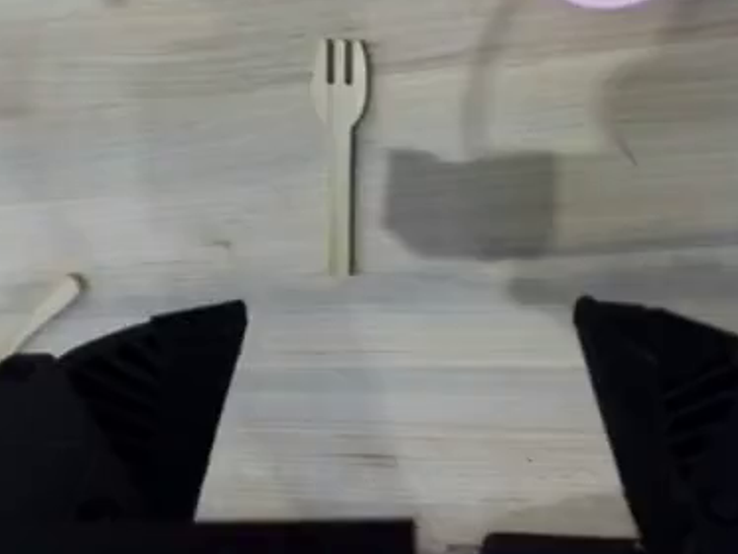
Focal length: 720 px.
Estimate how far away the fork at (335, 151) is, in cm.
34.3
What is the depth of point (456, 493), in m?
0.382
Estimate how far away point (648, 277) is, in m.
0.321
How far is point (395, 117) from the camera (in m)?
0.327
